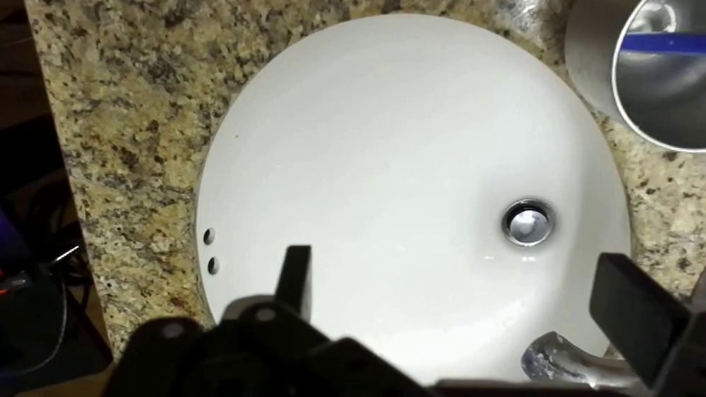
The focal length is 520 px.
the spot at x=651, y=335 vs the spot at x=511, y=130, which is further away spot at x=511, y=130
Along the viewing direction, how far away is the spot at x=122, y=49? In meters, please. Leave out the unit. 0.362
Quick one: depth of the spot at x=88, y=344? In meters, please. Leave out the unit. 0.653
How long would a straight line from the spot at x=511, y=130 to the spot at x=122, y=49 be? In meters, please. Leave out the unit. 0.279
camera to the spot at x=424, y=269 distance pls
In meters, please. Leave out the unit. 0.473
